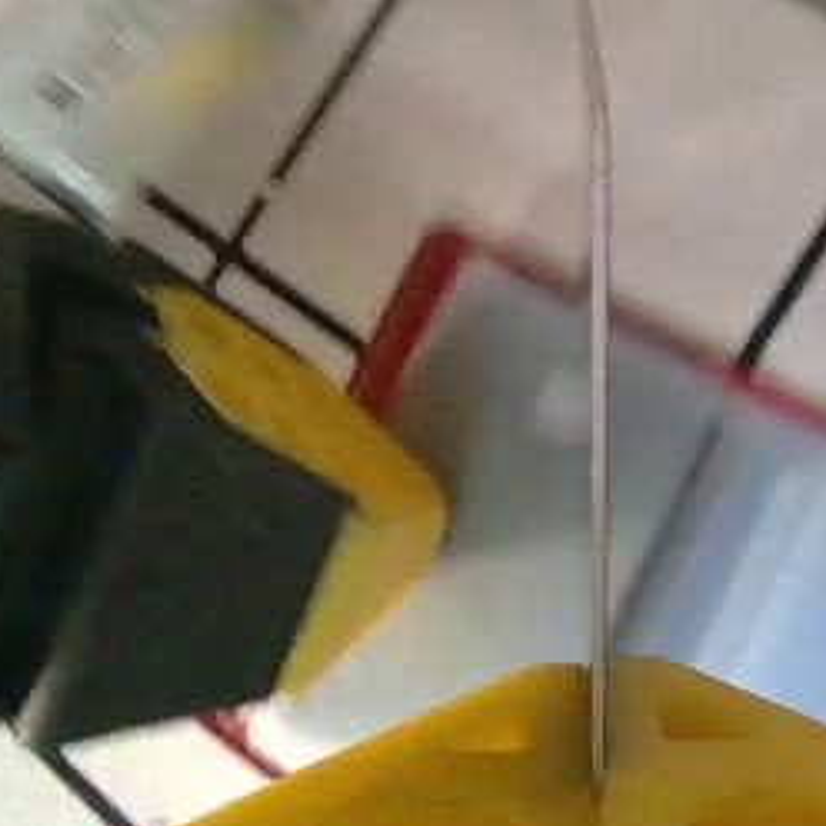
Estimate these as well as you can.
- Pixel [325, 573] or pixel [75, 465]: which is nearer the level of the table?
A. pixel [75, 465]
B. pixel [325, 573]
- B. pixel [325, 573]
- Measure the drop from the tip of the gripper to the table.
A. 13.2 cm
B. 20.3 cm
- A. 13.2 cm
